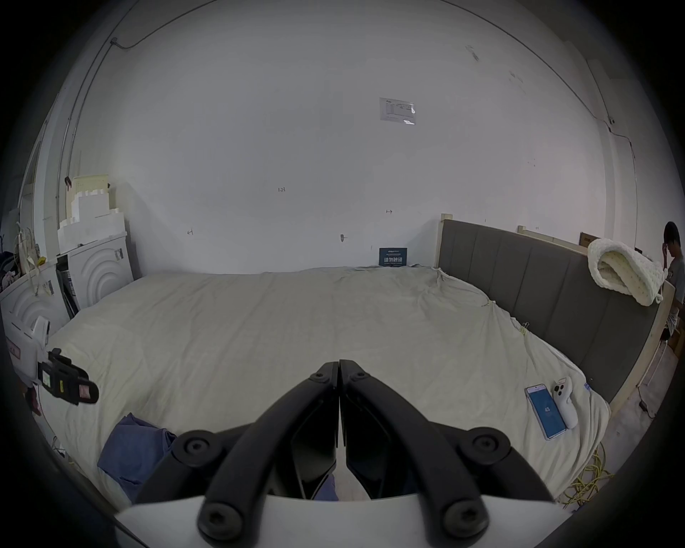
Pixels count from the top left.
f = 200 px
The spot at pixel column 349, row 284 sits 0.92 m from the camera.
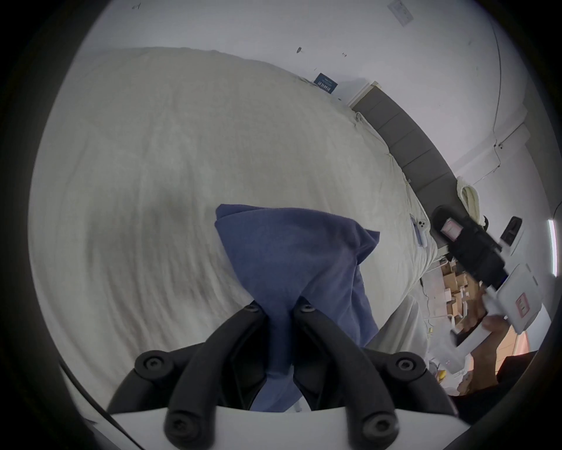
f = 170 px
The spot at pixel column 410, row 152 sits 0.70 m from the camera.
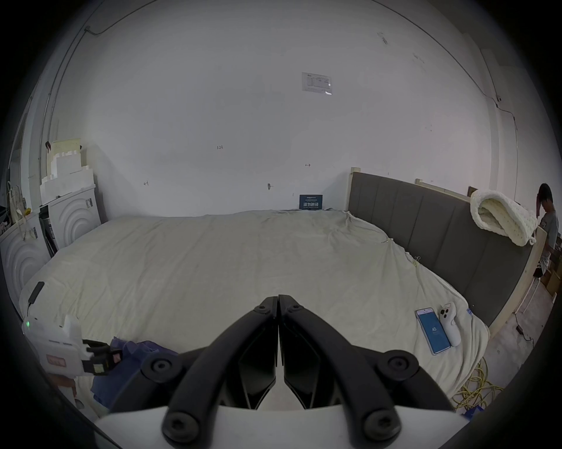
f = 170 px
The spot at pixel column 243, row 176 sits 1.10 m from the camera.
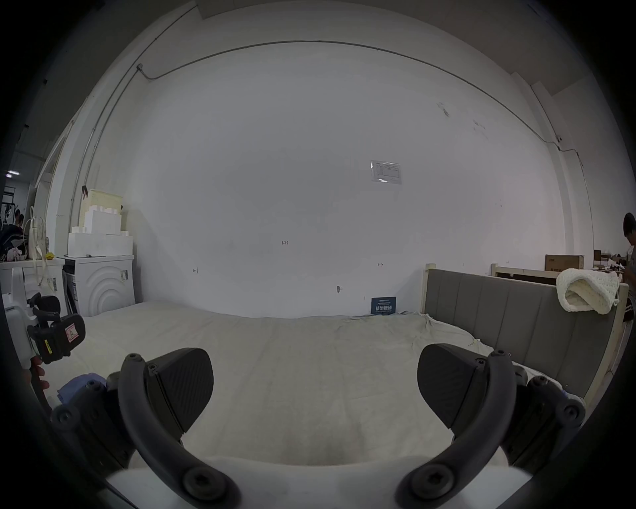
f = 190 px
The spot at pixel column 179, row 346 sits 0.58 m from the camera.
